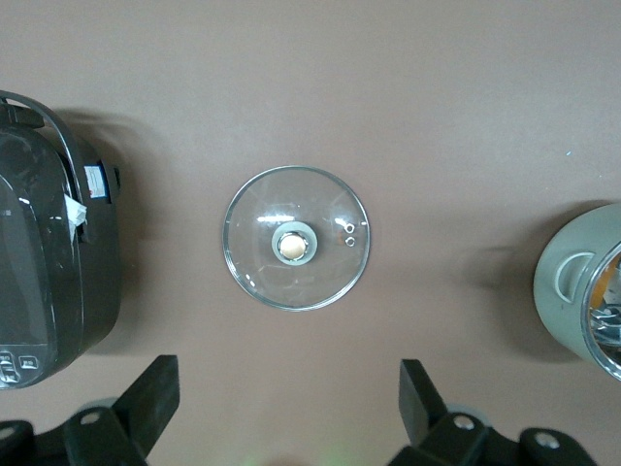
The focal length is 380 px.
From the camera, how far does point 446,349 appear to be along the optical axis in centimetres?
64.1

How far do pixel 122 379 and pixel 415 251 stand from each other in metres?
0.567

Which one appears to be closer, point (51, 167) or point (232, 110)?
point (51, 167)

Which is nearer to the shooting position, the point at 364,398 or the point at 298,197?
the point at 298,197

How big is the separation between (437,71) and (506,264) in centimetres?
32.5

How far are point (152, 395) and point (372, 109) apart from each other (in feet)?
1.756

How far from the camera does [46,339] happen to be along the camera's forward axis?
46.2cm

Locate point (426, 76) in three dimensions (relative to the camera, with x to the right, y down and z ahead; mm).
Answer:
(171, -243, 565)

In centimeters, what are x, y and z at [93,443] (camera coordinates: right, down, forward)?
(-5.4, 5.1, 9.2)

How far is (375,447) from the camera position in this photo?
0.680 metres

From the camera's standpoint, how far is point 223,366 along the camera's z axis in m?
0.664

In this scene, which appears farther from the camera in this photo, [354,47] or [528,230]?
[528,230]

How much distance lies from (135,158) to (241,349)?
0.366 metres

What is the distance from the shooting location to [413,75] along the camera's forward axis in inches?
22.26

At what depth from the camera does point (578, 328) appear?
0.494 m

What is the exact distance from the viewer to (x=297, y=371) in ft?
2.165

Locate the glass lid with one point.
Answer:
(298, 238)

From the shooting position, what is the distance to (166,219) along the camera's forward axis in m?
0.621
